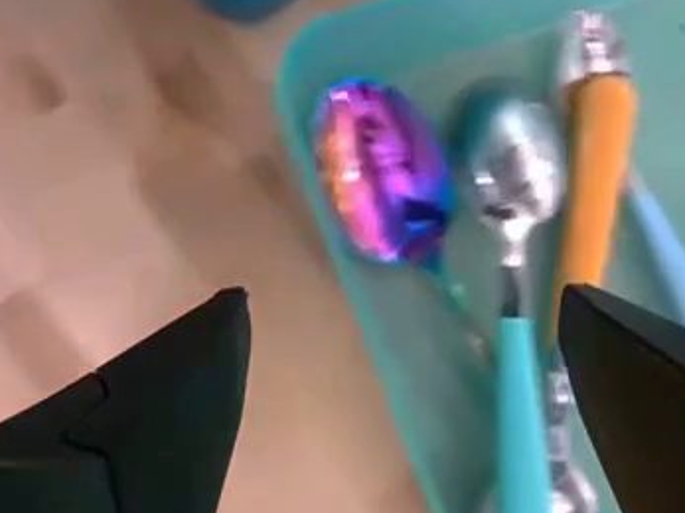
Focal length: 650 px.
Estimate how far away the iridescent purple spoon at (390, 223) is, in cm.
21.1
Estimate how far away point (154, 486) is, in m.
0.07
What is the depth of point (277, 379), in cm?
21.8
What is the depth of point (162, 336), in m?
0.09
